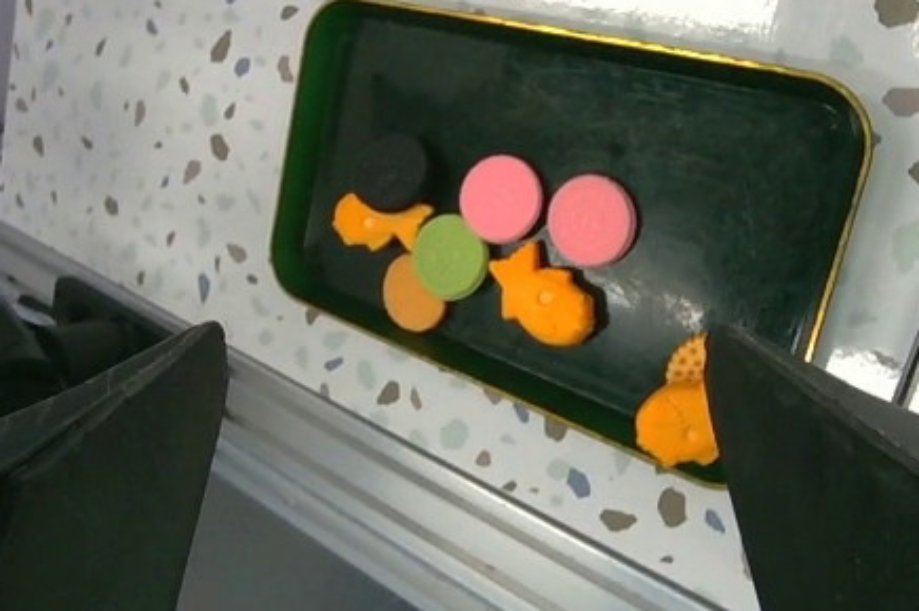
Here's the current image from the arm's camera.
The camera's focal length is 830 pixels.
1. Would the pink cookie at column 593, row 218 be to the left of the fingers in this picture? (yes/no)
No
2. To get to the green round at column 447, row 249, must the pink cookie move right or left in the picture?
Left
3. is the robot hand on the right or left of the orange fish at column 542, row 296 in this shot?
Left
